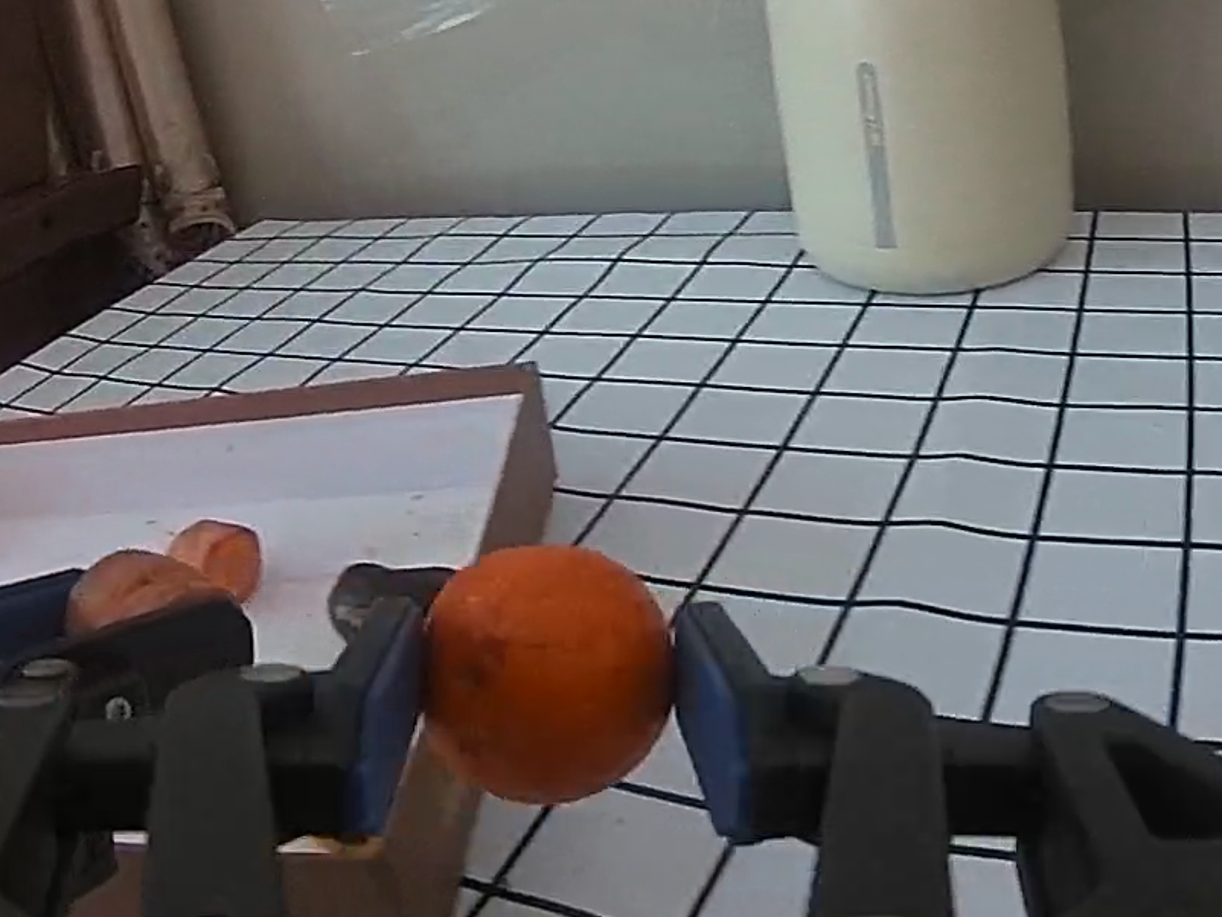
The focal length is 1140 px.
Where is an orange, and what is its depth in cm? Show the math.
Location: (547, 646)
Opposite edges: (549, 547), (549, 803)
Size in pixels = 803 - 547 = 256 px
Actual size ≈ 3.2 cm
Depth = focal length * actual size / size in pixels = 1140 * 3.2 / 256 = 14.2 cm
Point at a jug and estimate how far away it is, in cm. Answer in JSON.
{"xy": [911, 8], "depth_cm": 42.4}
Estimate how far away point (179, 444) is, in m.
0.412
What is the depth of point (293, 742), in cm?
9.4
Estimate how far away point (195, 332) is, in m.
0.623
